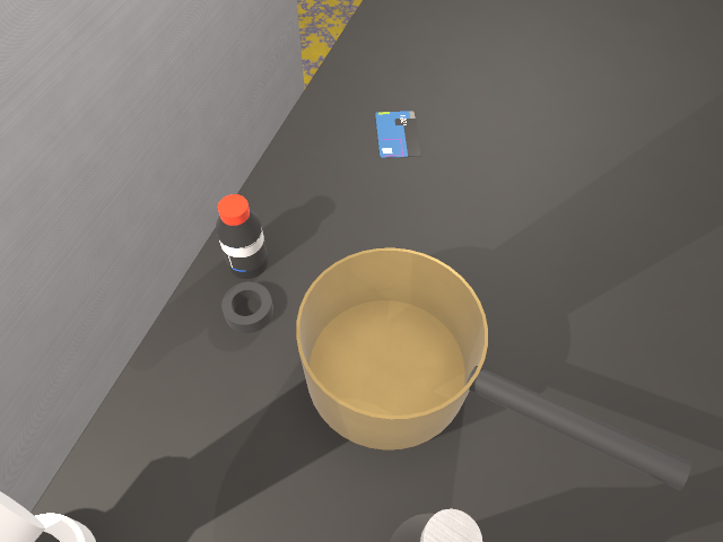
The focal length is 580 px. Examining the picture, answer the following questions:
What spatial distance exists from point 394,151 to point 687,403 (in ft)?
1.453

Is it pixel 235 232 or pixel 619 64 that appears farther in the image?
pixel 619 64

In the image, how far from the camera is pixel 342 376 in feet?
1.915

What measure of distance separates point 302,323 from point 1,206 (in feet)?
1.786

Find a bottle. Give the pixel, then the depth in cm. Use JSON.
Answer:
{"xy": [241, 237], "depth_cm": 59.1}

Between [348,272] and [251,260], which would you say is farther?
[251,260]

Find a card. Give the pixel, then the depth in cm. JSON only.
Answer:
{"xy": [398, 134], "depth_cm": 77.8}

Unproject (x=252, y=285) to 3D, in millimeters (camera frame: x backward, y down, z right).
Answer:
(-624, 15, -118)

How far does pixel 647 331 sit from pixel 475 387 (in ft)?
0.824

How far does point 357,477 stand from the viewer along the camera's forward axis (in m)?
0.534

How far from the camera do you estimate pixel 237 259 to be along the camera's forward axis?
2.026 feet

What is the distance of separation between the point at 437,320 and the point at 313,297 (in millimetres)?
150

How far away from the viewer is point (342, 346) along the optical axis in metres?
0.602

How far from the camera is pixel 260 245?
0.620m

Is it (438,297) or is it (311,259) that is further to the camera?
(311,259)

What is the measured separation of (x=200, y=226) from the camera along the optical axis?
137.9 centimetres

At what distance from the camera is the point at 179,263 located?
133.5cm

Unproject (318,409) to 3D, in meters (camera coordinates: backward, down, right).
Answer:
(-0.558, 0.134, -0.042)

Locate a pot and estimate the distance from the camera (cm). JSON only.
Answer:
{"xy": [421, 358], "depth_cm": 59.6}

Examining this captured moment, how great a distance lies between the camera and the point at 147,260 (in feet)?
3.946
